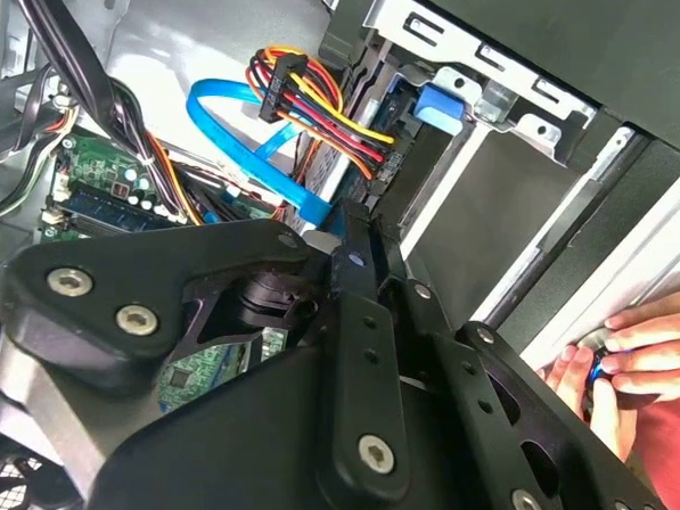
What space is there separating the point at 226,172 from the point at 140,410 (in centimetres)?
21.1

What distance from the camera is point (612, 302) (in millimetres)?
414

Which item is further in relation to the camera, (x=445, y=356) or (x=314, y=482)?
(x=445, y=356)

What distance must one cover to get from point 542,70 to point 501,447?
117 millimetres

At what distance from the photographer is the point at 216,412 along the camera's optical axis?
0.07 meters

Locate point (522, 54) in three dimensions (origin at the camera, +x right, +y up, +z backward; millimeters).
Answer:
(54, 60, -135)

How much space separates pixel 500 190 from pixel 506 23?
12.0 centimetres

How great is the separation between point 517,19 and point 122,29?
248 millimetres

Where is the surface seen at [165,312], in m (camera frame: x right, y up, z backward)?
(-0.028, -0.009, -0.072)

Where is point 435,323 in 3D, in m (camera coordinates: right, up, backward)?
(0.024, -0.017, -0.112)

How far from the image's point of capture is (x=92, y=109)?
0.639ft

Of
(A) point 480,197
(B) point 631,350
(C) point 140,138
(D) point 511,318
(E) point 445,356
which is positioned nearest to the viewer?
(E) point 445,356

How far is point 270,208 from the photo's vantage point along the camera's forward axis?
0.969ft

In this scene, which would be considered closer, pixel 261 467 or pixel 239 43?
pixel 261 467

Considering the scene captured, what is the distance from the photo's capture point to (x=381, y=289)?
0.13 meters

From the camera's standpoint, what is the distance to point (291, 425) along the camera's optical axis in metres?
0.07

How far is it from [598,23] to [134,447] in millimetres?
157

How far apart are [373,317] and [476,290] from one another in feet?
0.45

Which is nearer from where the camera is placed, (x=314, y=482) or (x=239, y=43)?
(x=314, y=482)

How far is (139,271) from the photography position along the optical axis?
7.7 centimetres

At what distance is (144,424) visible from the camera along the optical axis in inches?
2.56

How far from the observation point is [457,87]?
0.15 metres

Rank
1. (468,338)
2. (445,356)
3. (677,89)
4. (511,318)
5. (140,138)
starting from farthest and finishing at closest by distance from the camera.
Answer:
(140,138) > (511,318) > (677,89) > (468,338) > (445,356)
